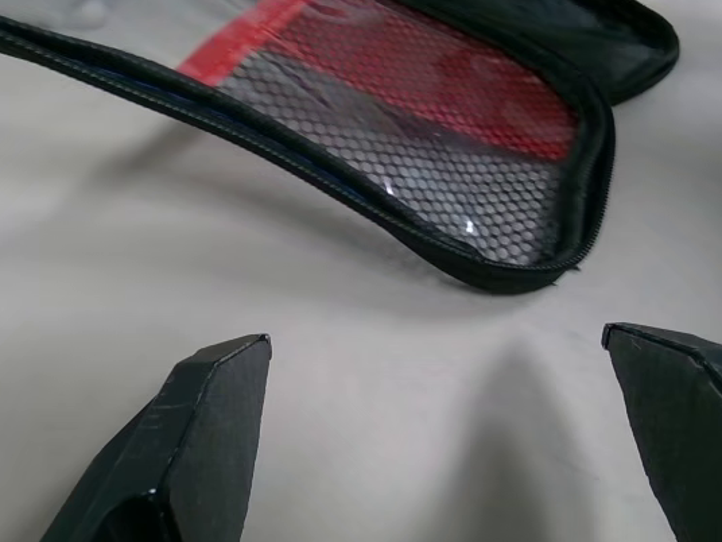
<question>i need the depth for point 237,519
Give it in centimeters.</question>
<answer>7.8 cm</answer>
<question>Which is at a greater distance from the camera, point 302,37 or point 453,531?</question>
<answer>point 302,37</answer>
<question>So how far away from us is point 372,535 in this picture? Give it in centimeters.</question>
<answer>10.1 cm</answer>
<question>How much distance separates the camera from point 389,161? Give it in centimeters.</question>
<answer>14.5 cm</answer>
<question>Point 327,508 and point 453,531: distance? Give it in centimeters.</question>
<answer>2.5 cm</answer>
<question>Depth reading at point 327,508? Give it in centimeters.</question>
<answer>10.2 cm</answer>
